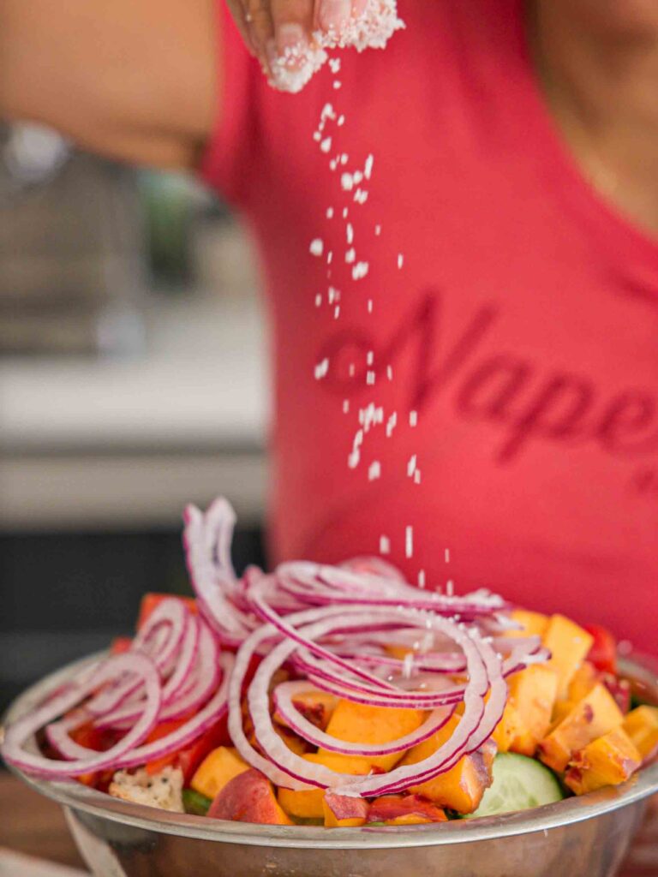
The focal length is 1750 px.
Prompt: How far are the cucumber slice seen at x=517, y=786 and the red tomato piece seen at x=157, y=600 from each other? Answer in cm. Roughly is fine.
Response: 16 centimeters

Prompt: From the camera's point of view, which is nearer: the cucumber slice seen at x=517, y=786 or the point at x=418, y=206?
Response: the cucumber slice seen at x=517, y=786

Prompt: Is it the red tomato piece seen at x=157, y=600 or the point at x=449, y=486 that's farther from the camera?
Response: the point at x=449, y=486

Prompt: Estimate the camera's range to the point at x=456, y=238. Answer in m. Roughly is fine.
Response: 0.81 meters

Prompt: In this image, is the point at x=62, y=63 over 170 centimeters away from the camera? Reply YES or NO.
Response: NO

